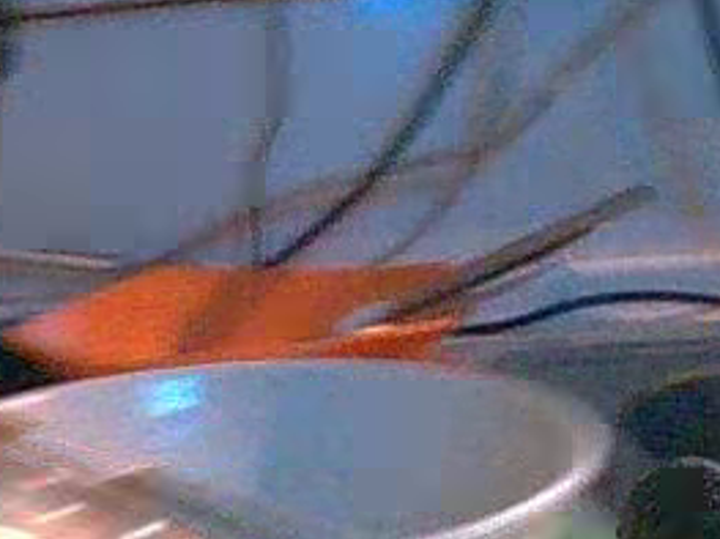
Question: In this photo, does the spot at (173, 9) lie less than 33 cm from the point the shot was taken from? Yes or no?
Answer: No.

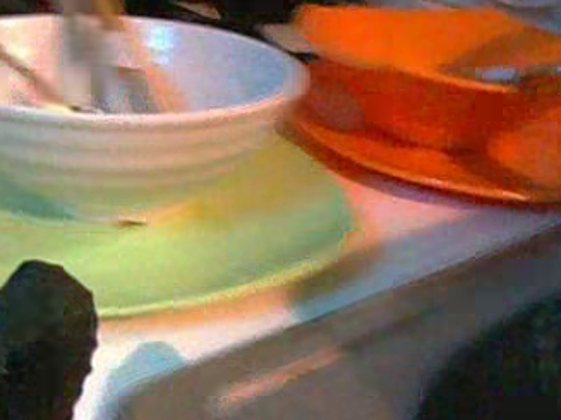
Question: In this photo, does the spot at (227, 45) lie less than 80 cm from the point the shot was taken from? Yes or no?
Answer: Yes.

